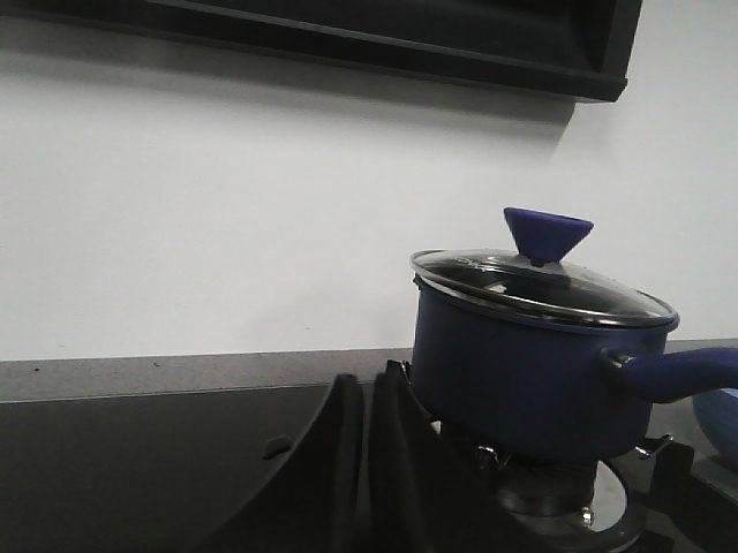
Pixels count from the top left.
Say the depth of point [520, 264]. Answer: 14.5 inches.
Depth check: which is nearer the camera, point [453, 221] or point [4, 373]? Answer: Point [4, 373].
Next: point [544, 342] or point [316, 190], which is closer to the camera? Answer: Point [544, 342].
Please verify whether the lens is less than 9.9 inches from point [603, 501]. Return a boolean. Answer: False
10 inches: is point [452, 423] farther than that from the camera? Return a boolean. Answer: True
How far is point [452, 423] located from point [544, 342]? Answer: 3.3 inches.
